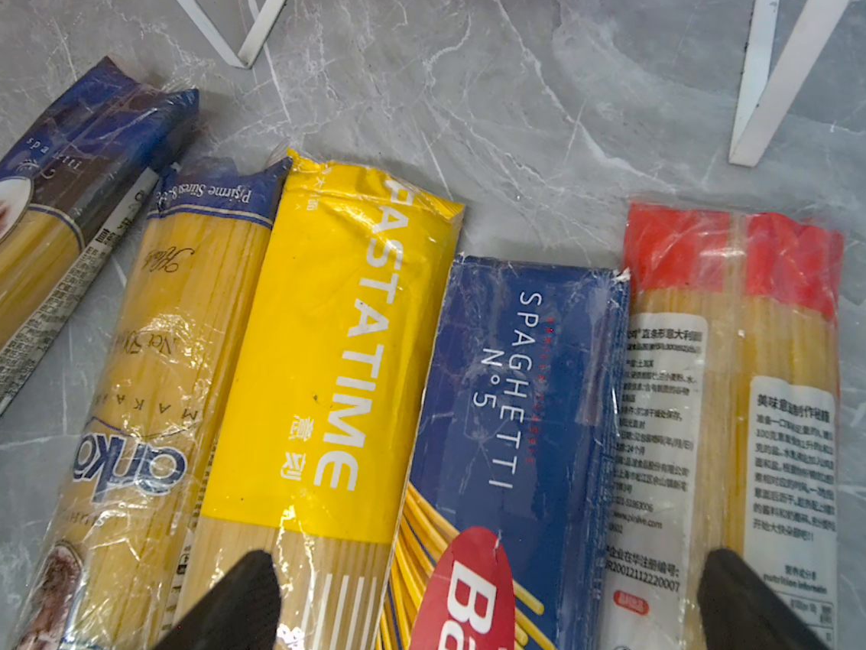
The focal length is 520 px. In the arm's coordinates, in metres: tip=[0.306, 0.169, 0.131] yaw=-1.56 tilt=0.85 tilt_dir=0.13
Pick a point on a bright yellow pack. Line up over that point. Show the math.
Bright yellow pack: pixel (317, 435)
Spot straight below the gripper: (522, 543)
Gap right in the image ~ -0.078 m
Gap up in the image ~ 0.034 m
Image right, in the arm's axes = (cos(yaw), sin(yaw)) = (cos(-1.56), sin(-1.56)) = (0.011, -1.000)
Image up, in the arm's axes = (-sin(yaw), cos(yaw)) = (1.000, 0.011)
Move = gap right * image right + gap up * image up = -0.078 * (0.011, -1.000) + 0.034 * (1.000, 0.011) = (0.033, 0.078) m
New position = tip + move = (0.306, 0.169) + (0.033, 0.078) = (0.339, 0.247) m
Length of the move = sqrt(0.033**2 + 0.078**2) = 0.085 m
Lined up before the move (within 0.02 m)? 0.085 >= 0.02, so no
